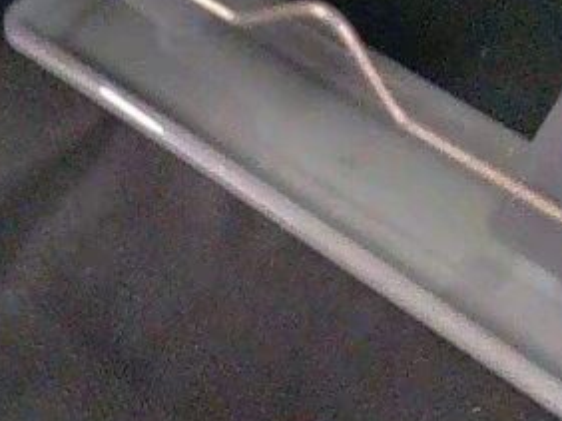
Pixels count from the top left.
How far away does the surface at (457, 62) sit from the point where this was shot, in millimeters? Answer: From the viewpoint of this photo, the surface at (457, 62) is 280 mm away.
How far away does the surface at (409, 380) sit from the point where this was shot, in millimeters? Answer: From the viewpoint of this photo, the surface at (409, 380) is 221 mm away.
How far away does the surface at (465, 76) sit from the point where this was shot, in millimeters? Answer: From the viewpoint of this photo, the surface at (465, 76) is 277 mm away.
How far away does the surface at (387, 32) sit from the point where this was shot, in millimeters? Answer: From the viewpoint of this photo, the surface at (387, 32) is 283 mm away.
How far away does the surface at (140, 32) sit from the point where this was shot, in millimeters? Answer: From the viewpoint of this photo, the surface at (140, 32) is 258 mm away.
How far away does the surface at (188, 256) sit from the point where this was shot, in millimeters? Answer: From the viewpoint of this photo, the surface at (188, 256) is 232 mm away.
